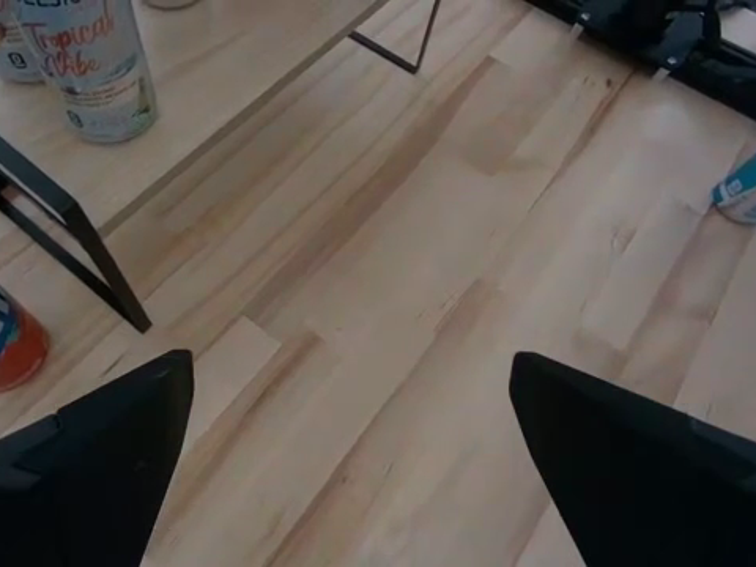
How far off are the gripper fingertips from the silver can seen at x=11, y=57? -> 12.6 in
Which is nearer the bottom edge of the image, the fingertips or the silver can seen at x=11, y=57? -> the fingertips
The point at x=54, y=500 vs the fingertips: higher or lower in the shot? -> lower
